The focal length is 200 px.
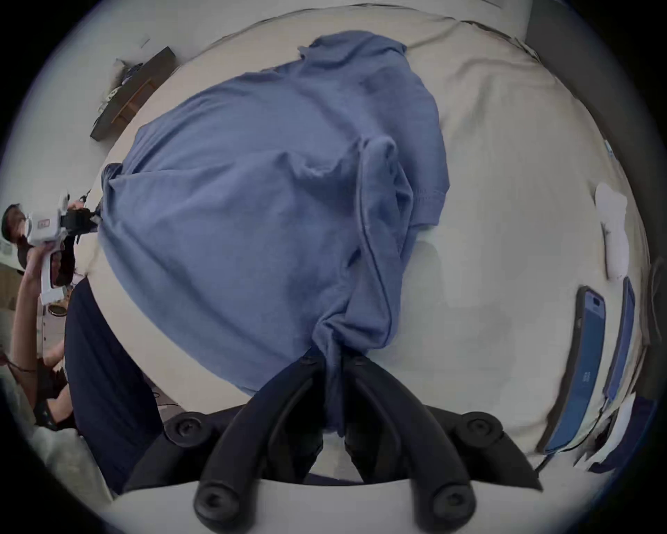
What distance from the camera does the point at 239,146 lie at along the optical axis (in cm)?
14.3

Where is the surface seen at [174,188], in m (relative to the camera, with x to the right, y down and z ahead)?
(-0.146, -0.073, 0.134)

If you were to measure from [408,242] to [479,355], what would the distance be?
0.278 feet

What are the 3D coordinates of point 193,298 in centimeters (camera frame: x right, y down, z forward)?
(-10.9, 2.4, 12.8)

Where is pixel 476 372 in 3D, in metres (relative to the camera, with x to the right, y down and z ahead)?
(0.088, 0.065, 0.089)

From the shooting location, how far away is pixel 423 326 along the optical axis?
10.6 cm

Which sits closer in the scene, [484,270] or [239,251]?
[484,270]

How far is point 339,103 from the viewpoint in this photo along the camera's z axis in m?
0.132

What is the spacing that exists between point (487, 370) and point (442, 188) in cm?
12.1

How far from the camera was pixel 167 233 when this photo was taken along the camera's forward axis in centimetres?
12.9

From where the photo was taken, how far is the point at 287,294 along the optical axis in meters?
0.120

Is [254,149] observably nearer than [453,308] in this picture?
No

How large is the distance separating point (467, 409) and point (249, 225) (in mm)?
195

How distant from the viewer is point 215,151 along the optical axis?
144 millimetres

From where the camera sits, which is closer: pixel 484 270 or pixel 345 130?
pixel 484 270

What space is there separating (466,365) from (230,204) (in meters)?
0.193

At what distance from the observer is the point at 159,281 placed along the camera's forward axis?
0.413ft

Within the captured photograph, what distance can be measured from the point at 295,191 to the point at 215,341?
0.122 m

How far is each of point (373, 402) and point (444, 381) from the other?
0.212 ft

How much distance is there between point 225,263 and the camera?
129mm

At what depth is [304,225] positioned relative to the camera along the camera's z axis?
0.125 meters
